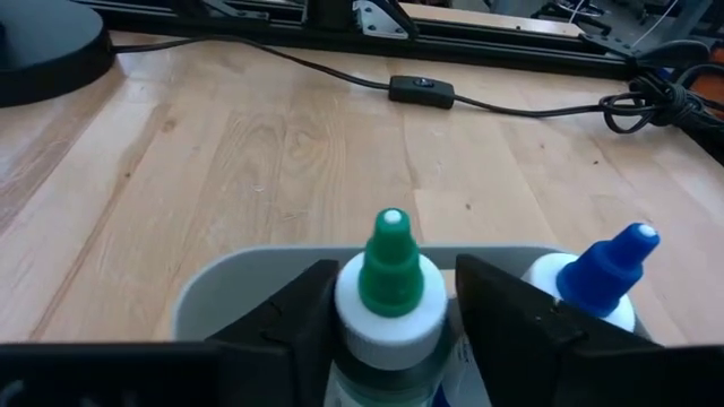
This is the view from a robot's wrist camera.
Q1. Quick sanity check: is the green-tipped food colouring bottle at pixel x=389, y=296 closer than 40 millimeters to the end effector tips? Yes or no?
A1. yes

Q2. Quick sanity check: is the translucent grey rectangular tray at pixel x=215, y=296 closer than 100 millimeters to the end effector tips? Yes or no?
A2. yes

